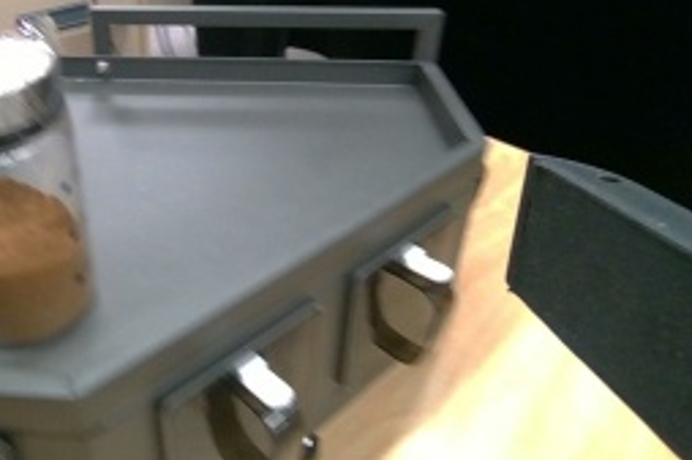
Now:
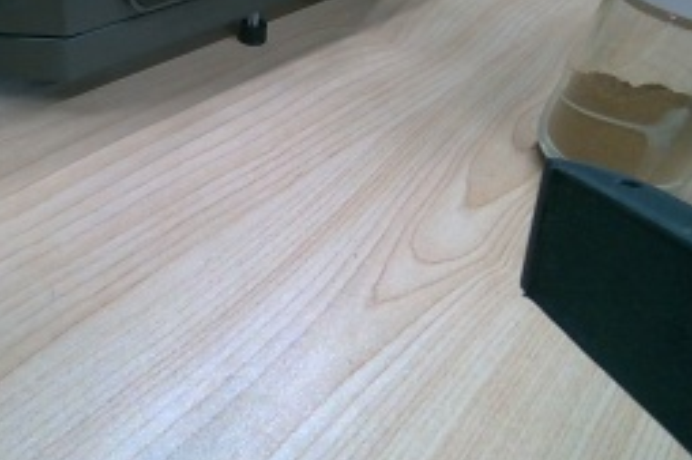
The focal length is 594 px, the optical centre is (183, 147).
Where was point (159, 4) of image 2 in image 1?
out of view
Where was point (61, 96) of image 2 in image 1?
out of view
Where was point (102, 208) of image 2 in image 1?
out of view
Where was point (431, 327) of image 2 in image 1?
out of view
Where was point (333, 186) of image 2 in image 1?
out of view
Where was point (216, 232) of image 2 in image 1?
out of view
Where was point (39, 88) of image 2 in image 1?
out of view
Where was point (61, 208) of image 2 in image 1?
out of view
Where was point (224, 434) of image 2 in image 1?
out of view
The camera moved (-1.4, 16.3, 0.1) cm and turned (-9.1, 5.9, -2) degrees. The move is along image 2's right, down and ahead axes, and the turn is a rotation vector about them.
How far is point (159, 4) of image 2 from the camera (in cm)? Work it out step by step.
Same point in image 1: out of view, so can't triangulate
Depth ≈ 24.9 cm
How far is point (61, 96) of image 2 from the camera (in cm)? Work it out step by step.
Same point in image 1: out of view, so can't triangulate
Depth ≈ 26.3 cm
